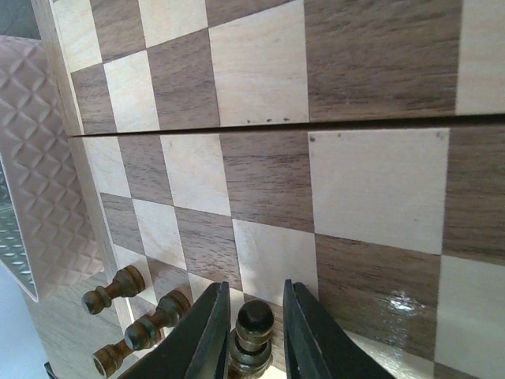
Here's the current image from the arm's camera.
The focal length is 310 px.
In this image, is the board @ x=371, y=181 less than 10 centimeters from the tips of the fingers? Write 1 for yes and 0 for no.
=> 1
